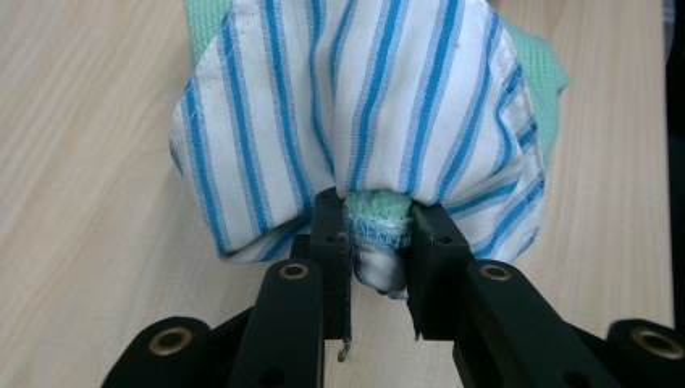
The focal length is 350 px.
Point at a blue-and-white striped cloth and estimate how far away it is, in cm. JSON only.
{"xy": [356, 105], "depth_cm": 8.6}
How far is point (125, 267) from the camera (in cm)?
14.7
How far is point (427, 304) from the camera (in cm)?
7.9
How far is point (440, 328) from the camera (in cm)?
8.1
